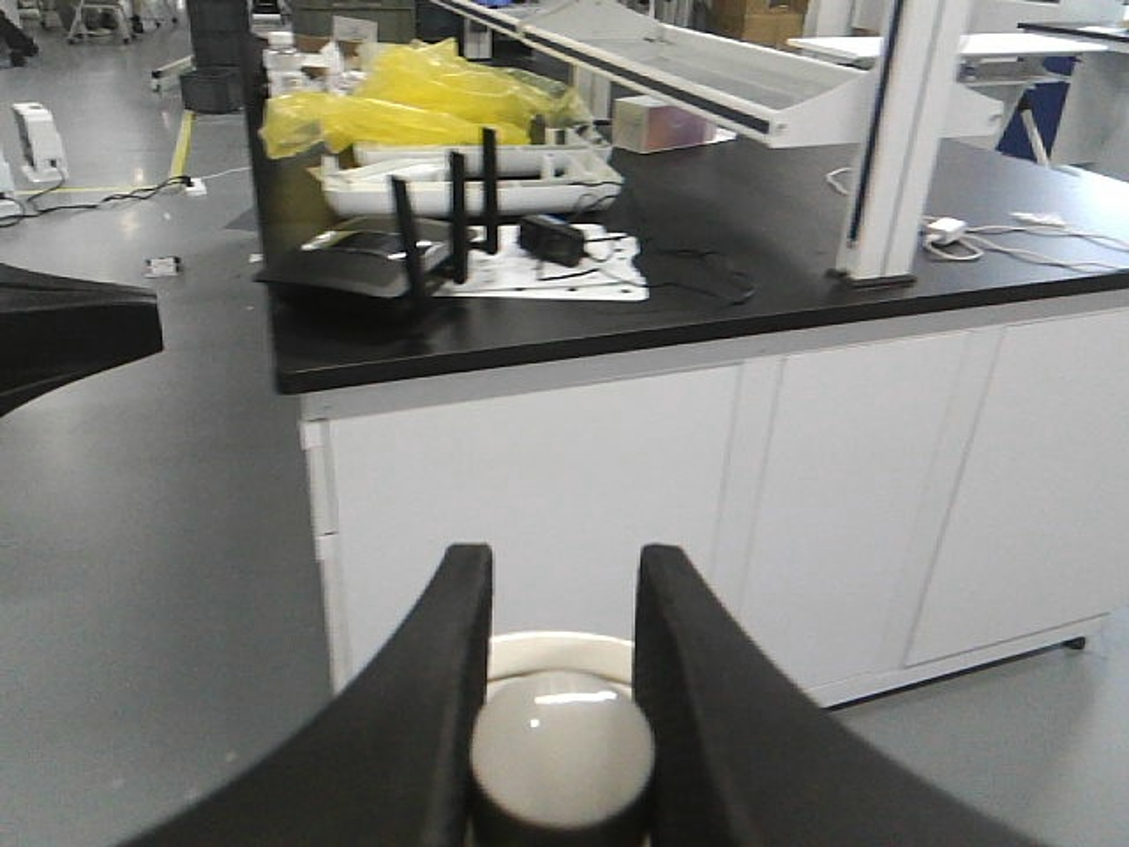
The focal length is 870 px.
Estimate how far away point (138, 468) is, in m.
2.095
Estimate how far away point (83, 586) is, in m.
1.721
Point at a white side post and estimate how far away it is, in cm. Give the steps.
Location: (895, 163)
Opposite edges: (869, 132), (937, 146)
Apparent size = √((937 − 869)² + (146 − 132)²) = 69 px
Real size ≈ 8.7 cm
Depth = focal length × real size / apparent size = 870 × 8.7 / 69 = 109.7 cm
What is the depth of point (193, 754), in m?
1.372
